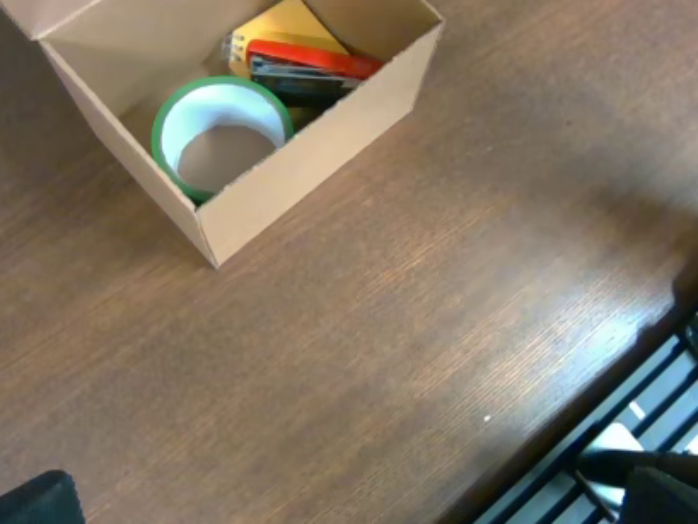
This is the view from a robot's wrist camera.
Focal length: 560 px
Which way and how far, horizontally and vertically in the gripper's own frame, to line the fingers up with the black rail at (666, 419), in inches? Move the gripper 8.3 in right and 6.5 in down.
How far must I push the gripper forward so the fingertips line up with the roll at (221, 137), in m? I'd say 0.338 m.
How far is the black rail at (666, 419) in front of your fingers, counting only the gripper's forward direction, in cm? About 23.3 cm, forward only.
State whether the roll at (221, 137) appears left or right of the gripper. Left, as far as I can tell.
